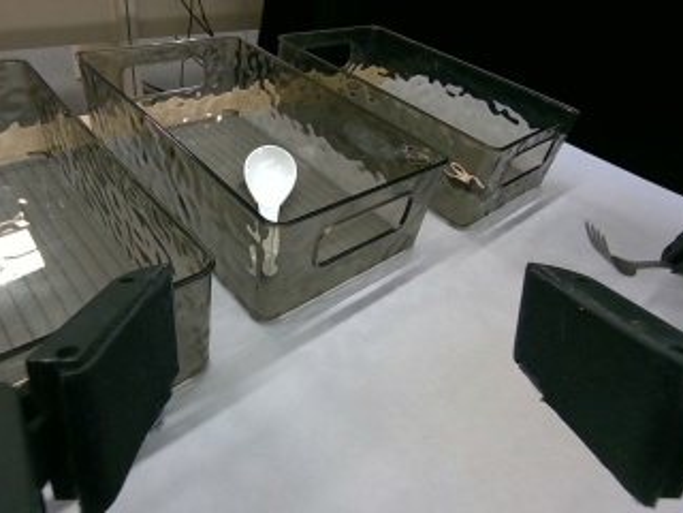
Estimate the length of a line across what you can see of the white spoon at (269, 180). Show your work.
Real size ≈ 4.4 cm
Endpoints: (244, 168), (292, 192)
Size in pixels = √((292 − 244)² + (192 − 168)²) = 54 px
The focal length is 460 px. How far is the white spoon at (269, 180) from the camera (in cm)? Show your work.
Distance = focal length × real size / size in pixels = 460 × 4.4 / 54 = 37.5 cm
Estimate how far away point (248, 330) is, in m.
0.28
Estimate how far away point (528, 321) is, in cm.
9.1
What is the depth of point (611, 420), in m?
0.07
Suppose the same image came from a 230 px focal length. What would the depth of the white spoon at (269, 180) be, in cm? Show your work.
Distance = focal length × real size / size in pixels = 230 × 4.4 / 54 = 18.7 cm
